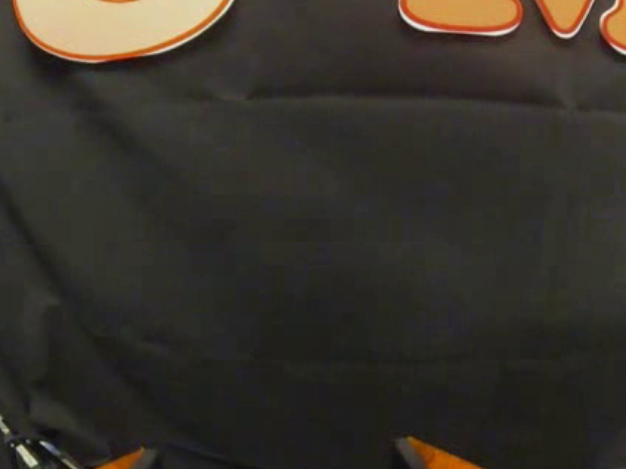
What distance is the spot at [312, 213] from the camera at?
51.0 cm
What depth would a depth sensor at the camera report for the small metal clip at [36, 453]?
60.3 cm
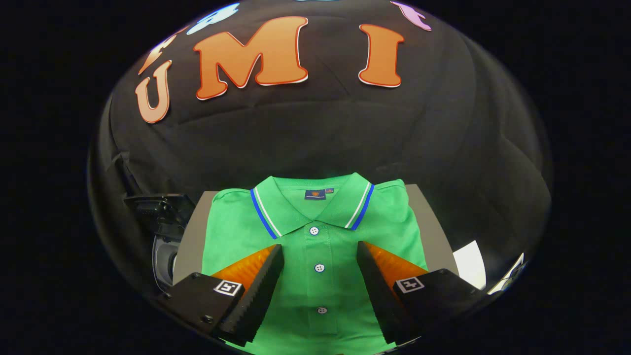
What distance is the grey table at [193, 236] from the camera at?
15.5 cm
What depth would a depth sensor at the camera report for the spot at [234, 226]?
16.6 cm
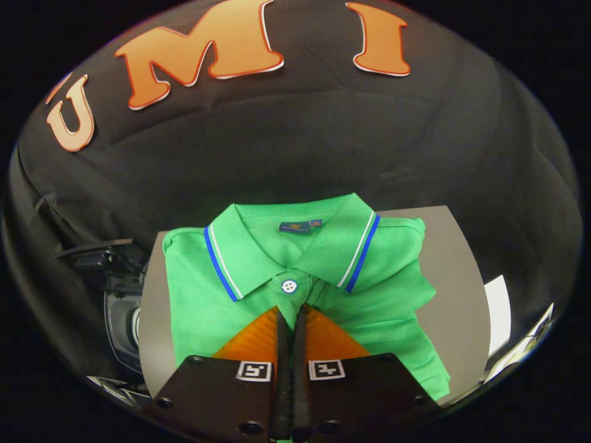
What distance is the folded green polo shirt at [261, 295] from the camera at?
14.3 cm
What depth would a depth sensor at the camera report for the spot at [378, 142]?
50.3 cm
